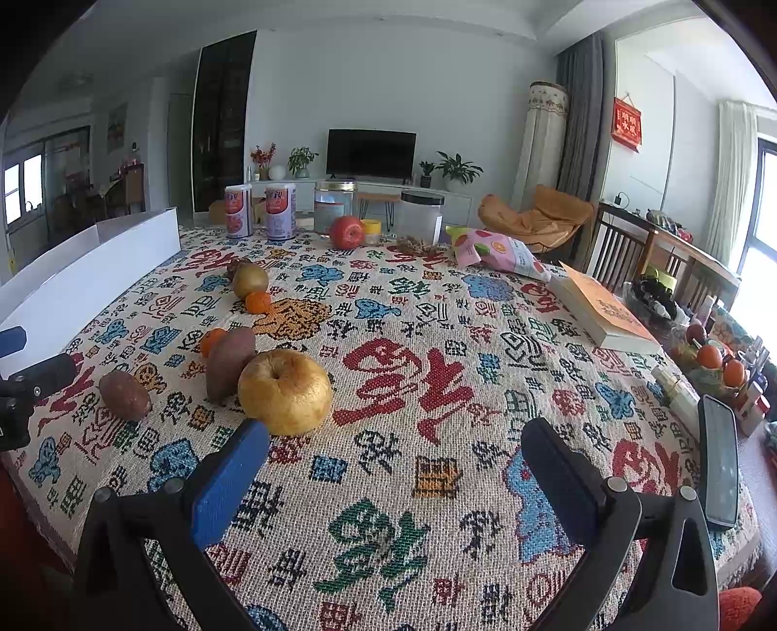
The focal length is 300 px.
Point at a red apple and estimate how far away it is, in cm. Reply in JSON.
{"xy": [346, 233], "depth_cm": 51.5}
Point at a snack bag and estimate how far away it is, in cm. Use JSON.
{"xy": [503, 253], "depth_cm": 50.9}
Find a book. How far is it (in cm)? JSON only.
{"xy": [613, 327], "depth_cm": 33.9}
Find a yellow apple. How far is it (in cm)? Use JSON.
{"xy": [284, 390], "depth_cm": 17.8}
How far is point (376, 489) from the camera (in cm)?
17.5
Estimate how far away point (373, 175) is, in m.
2.652
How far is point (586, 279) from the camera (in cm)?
46.7
